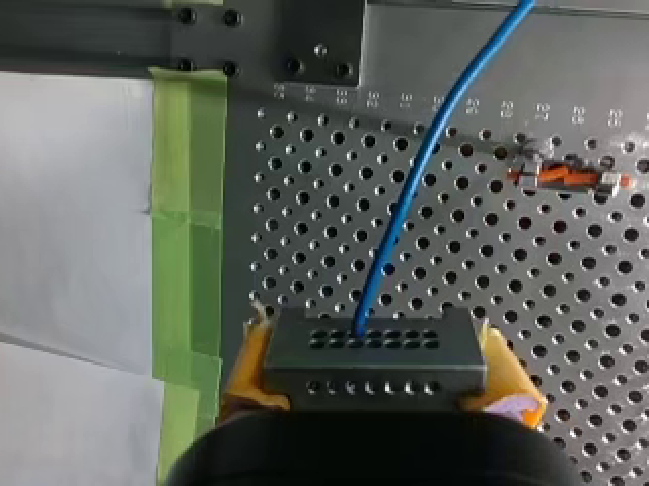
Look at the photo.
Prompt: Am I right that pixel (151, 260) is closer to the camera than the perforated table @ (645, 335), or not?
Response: Nope.

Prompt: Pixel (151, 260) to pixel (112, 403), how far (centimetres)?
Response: 12.0

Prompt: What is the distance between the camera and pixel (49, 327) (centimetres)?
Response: 46.9

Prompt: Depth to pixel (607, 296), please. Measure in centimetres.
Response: 35.9

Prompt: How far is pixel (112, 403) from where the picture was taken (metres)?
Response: 0.467

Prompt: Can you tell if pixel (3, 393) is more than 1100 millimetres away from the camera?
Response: Nope.

